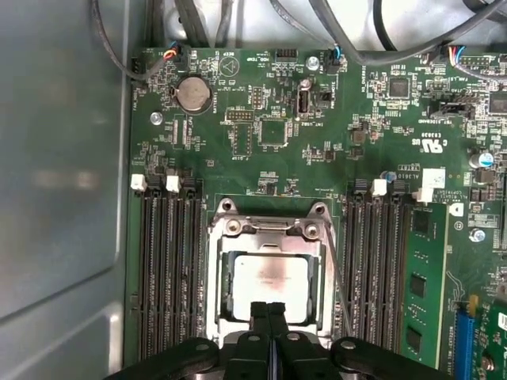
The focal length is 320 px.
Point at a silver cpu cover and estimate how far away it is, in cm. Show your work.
Position in the image: (266, 259)
Opposite edges: (208, 271), (335, 274)
Span in the image = √((335 − 208)² + (274 − 271)²) = 127 px
Real span ≈ 7.6 cm
Distance from the camera = focal length × real span ÷ span in the image = 320 × 7.6 ÷ 127 = 19.1 cm
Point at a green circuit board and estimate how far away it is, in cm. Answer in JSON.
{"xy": [272, 146], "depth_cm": 19.1}
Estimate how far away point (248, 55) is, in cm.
19.1
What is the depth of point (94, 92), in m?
0.160
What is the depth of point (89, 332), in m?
0.165
